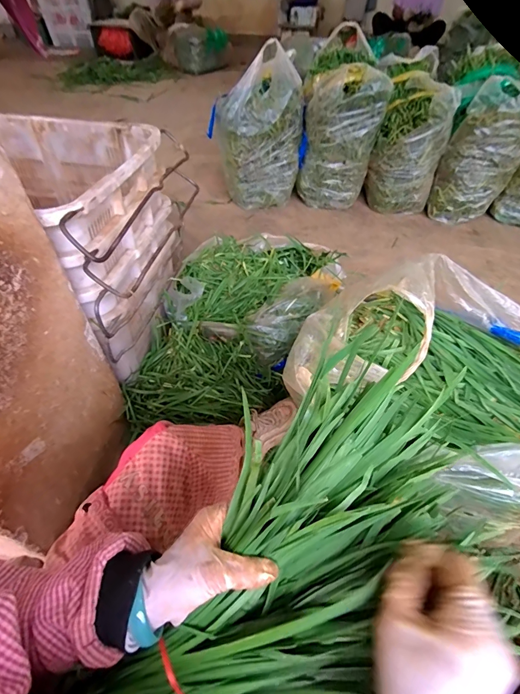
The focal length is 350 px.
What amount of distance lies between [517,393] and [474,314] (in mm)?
196

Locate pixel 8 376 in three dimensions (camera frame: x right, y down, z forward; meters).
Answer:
(-0.361, 0.042, 0.505)

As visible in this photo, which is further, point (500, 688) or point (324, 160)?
point (324, 160)

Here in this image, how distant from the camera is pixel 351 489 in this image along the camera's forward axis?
0.283 metres

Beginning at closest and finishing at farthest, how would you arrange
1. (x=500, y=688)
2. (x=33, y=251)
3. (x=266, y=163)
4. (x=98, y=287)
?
(x=500, y=688) < (x=33, y=251) < (x=98, y=287) < (x=266, y=163)

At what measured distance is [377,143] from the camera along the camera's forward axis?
1425mm

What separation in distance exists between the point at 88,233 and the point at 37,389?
0.292 m

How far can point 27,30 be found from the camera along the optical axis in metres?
0.368

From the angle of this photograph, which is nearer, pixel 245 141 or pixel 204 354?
pixel 204 354

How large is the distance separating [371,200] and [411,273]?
1.107m

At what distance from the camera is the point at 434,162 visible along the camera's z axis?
1.447 m

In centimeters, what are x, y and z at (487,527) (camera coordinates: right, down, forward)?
(38.7, 30.7, 59.2)

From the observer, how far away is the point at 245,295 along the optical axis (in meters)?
1.011

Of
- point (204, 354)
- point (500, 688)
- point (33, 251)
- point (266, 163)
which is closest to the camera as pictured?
point (500, 688)

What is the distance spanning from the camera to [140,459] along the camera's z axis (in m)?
0.481

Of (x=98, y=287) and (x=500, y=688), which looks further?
(x=98, y=287)

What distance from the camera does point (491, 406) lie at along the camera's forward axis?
0.575m

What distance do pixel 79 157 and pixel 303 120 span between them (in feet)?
3.074

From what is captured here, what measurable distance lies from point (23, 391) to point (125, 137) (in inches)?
25.75

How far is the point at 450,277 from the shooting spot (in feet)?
2.314

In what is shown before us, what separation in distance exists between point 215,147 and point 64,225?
1785mm

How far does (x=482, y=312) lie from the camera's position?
2.351ft

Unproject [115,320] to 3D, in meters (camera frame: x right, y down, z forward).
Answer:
(-0.310, -0.056, 0.757)
